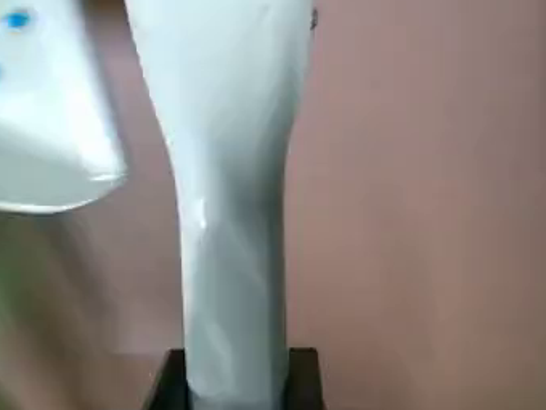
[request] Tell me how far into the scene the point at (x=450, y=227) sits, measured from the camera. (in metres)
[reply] 0.445 m.
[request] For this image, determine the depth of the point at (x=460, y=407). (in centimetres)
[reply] 59.3 cm.
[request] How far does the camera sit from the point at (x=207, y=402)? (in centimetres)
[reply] 13.2 cm.
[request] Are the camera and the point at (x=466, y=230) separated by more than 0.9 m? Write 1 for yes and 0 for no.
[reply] 0
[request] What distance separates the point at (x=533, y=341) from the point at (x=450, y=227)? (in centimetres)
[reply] 14.1 cm.
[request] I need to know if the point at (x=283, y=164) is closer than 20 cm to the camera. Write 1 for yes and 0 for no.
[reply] 1
